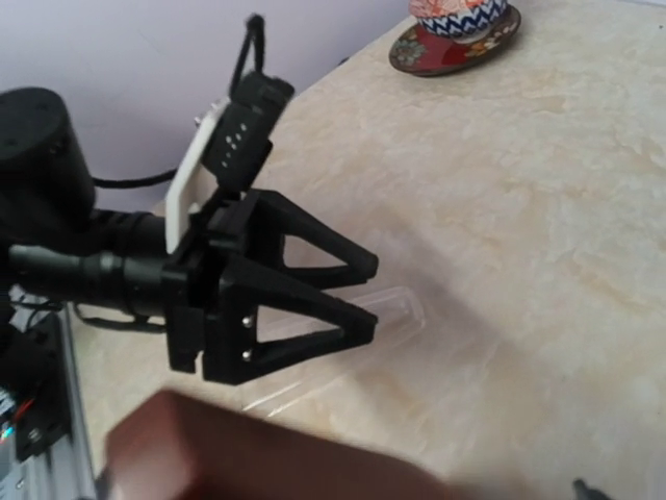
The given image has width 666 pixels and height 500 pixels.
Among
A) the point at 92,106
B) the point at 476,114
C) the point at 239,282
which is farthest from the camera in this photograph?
the point at 92,106

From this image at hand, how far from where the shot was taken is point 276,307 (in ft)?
0.80

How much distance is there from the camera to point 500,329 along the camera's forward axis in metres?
0.33

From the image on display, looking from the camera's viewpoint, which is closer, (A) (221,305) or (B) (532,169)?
(A) (221,305)

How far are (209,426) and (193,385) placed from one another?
0.30 meters

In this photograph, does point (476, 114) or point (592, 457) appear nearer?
point (592, 457)

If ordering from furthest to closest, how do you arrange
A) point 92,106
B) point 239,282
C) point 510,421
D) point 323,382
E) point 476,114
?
point 92,106 → point 476,114 → point 323,382 → point 510,421 → point 239,282

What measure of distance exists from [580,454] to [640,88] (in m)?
0.32

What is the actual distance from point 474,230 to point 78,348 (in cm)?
41.7

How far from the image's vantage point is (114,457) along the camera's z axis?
12.3 cm

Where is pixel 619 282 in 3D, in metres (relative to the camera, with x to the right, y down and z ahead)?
(0.182, 0.020, 0.306)

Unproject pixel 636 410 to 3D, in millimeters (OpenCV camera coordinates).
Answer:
(164, 85, 252)

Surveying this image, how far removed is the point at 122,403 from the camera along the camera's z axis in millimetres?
439

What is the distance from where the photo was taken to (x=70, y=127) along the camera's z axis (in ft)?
0.76

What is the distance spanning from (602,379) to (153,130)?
0.60m

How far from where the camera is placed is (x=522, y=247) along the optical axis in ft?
1.18

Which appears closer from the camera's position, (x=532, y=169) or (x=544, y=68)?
(x=532, y=169)

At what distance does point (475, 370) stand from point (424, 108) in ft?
1.02

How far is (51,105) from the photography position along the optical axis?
0.763 feet

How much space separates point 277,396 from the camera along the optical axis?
1.217 feet

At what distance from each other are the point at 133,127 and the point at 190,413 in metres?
0.61

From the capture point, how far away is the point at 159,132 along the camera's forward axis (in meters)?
0.68

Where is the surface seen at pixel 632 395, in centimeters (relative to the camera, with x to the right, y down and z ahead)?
(16.5, 7.8, 25.9)
